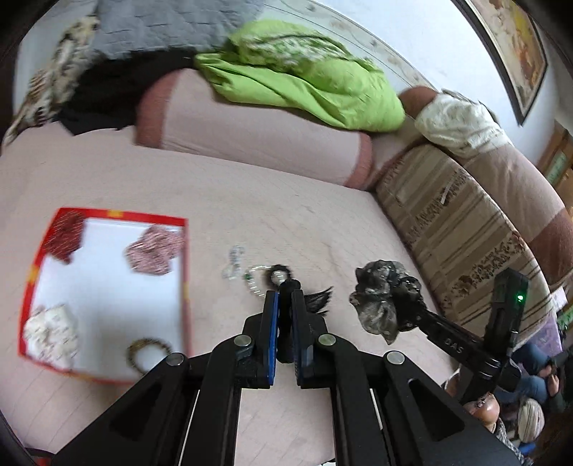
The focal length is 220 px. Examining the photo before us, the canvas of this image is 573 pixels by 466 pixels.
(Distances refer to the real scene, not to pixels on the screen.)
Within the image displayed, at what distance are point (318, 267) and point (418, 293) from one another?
0.809ft

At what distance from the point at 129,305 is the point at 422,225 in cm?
75.8

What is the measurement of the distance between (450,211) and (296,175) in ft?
1.61

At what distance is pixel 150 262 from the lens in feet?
0.89

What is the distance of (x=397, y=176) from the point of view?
712 mm

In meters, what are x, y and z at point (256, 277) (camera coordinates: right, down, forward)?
(-0.050, 0.065, 0.370)

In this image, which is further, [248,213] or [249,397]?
[248,213]

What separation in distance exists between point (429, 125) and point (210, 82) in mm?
721

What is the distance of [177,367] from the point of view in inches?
2.28

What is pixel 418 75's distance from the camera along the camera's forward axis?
0.67 meters

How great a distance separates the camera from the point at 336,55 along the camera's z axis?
47.0cm

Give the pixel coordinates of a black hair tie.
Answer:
(287,287)

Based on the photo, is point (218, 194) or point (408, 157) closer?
point (218, 194)

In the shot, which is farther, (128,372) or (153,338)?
(153,338)

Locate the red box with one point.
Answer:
[32,272]

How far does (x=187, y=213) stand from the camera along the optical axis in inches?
15.47

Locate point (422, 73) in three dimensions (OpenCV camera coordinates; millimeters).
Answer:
(638, -775, 652)

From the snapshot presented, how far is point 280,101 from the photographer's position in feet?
1.72

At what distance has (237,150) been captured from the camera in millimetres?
581
